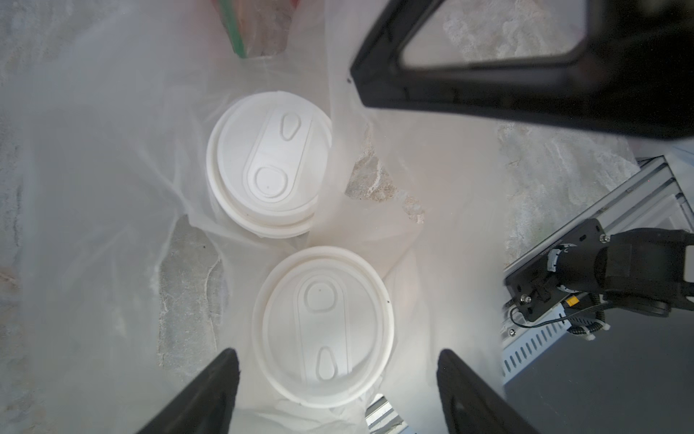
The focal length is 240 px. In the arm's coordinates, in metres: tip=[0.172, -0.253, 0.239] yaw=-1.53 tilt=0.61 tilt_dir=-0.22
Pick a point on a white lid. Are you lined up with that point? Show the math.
White lid: pixel (324, 311)
Going straight down, the gripper lands at: (328, 324)
Offset right in the picture ≈ -0.003 m
Offset up in the picture ≈ 0.007 m
Picture right, in the arm's axes = (cos(yaw), sin(yaw)) = (cos(-1.53), sin(-1.53)) = (0.041, -0.999)
Picture up, in the arm's axes = (-sin(yaw), cos(yaw)) = (0.999, 0.041)
Move = offset right × picture right + offset up × picture up = -0.003 × (0.041, -0.999) + 0.007 × (0.999, 0.041) = (0.007, 0.003) m
Goal = tip + move = (0.172, -0.253) + (0.007, 0.003) = (0.179, -0.250) m
Length of the move = √(0.007² + 0.003²) = 0.008 m
Lined up (within 0.02 m)? 0.008 < 0.02, so yes
